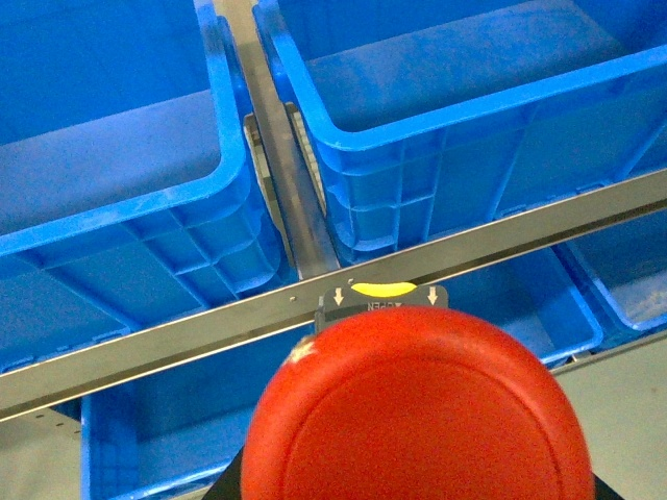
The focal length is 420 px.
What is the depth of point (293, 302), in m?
0.39
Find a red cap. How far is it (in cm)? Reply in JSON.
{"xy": [422, 403], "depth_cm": 6.9}
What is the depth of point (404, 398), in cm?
6.9
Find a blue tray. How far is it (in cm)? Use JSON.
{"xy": [456, 115], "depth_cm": 25.3}
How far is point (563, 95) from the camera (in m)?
0.26
